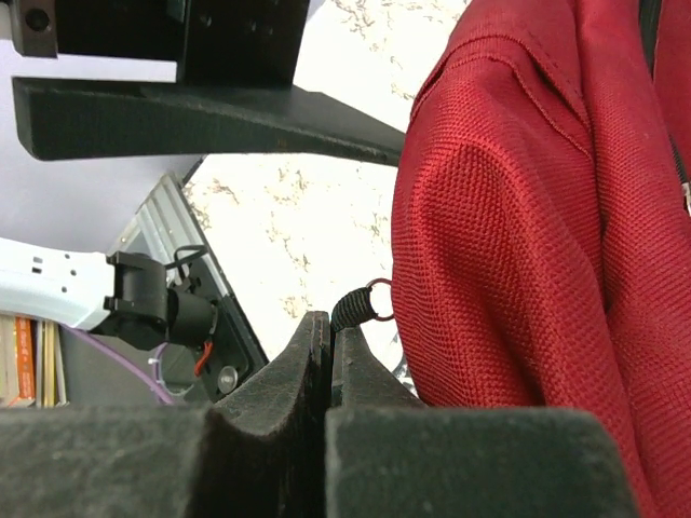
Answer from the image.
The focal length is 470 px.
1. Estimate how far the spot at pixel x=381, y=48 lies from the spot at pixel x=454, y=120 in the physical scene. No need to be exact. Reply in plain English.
The distance separating the spot at pixel x=454, y=120 and the spot at pixel x=381, y=48 is roughly 19 inches.
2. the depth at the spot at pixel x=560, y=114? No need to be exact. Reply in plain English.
Judging by eye, the spot at pixel x=560, y=114 is 4 inches from the camera.
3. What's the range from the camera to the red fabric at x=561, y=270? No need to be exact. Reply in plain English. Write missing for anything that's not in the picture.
The distance between the lens and the red fabric at x=561, y=270 is 3 inches.
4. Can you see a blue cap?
no
